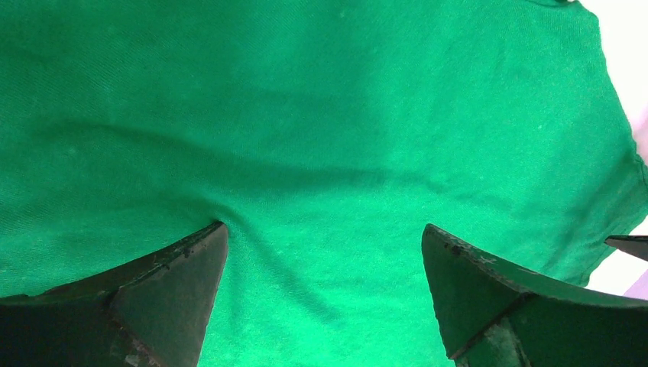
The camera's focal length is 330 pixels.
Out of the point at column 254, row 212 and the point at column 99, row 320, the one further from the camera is the point at column 254, row 212.
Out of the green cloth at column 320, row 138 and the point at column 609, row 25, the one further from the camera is the point at column 609, row 25.
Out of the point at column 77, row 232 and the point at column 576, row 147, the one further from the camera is the point at column 576, row 147.
